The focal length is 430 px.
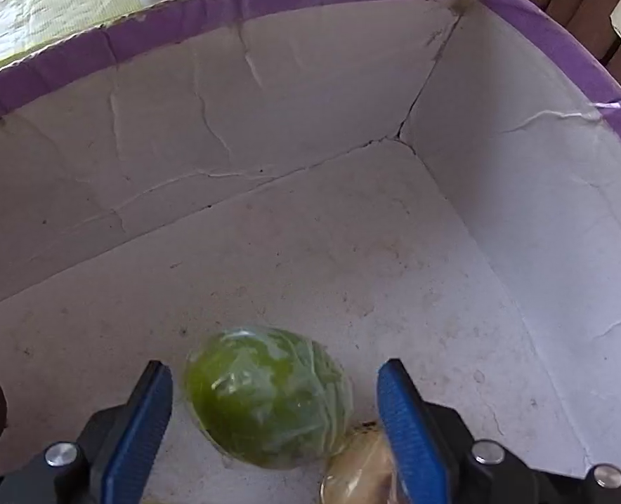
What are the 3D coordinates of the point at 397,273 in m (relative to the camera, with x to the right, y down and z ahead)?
(0.042, 0.010, 0.205)

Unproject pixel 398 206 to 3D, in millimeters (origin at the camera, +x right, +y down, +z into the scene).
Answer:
(46, -24, 220)

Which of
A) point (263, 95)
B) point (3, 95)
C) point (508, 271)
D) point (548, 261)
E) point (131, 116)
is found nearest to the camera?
point (3, 95)

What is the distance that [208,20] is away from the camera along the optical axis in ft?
0.366

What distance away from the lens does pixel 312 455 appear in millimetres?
134

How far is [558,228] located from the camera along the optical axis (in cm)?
17.3

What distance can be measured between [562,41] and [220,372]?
0.562ft

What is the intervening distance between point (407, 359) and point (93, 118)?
161 mm

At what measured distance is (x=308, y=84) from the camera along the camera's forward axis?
0.526 feet

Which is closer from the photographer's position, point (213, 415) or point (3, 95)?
point (3, 95)

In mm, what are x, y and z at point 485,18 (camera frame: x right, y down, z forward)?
(73, -95, 148)

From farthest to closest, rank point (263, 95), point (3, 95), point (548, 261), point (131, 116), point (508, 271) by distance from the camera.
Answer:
point (508, 271), point (548, 261), point (263, 95), point (131, 116), point (3, 95)

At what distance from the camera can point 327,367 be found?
14.3 cm

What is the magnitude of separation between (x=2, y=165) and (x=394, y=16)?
5.73 inches

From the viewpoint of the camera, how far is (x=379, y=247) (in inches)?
8.23

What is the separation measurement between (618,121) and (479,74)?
0.065m

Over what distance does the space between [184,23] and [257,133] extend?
0.070 metres

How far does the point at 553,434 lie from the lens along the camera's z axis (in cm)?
18.4

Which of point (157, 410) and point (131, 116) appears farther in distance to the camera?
point (131, 116)

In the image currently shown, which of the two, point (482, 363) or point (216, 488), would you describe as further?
point (482, 363)

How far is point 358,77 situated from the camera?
17.2 centimetres

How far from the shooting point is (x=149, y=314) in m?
0.180

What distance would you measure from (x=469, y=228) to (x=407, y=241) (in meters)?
0.037
